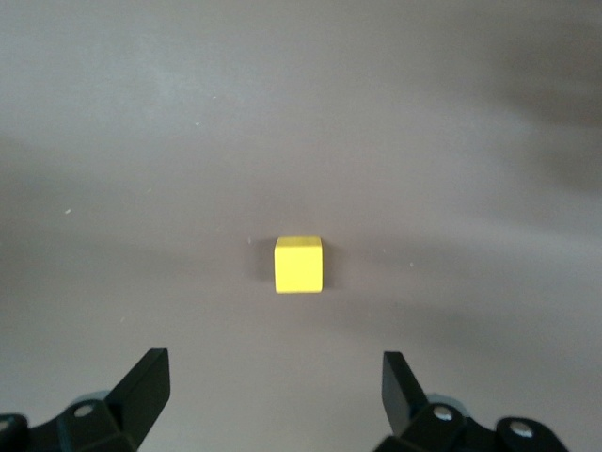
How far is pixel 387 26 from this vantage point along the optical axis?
0.370m

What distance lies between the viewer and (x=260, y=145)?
0.402 metres

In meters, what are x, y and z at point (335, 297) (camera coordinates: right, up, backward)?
(0.038, -0.083, -0.436)

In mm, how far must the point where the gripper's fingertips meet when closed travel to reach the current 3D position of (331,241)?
265

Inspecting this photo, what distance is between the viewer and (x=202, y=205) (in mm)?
419

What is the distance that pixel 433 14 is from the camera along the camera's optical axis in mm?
366

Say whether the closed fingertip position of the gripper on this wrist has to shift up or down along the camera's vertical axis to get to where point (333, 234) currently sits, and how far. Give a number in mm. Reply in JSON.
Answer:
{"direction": "up", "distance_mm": 51}

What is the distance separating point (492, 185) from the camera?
39.9 cm

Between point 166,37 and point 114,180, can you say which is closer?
point 166,37

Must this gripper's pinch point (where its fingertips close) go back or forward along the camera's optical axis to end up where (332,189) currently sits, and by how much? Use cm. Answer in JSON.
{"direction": "forward", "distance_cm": 24.5}

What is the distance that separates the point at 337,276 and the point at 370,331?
0.082m

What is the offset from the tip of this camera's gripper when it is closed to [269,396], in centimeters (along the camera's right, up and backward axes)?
(-3.3, -16.0, -30.6)

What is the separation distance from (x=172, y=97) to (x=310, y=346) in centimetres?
33.1

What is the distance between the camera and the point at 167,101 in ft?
1.298

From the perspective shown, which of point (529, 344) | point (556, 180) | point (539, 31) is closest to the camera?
point (539, 31)

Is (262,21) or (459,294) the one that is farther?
(459,294)

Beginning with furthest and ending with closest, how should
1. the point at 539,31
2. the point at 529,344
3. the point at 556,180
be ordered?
the point at 529,344
the point at 556,180
the point at 539,31

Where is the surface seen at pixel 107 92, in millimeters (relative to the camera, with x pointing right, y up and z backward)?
(-215, 148, -397)

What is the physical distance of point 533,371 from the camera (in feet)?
1.459

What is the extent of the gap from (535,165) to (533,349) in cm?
22.3

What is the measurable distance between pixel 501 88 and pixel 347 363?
1.177ft

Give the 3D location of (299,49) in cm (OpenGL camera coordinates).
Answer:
(-0.4, 18.6, -37.8)

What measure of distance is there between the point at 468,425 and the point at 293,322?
354 millimetres

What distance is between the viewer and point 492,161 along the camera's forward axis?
15.50 inches

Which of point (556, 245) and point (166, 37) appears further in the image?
point (556, 245)

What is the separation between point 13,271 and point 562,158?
65.6cm

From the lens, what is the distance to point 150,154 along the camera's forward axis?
0.409 m
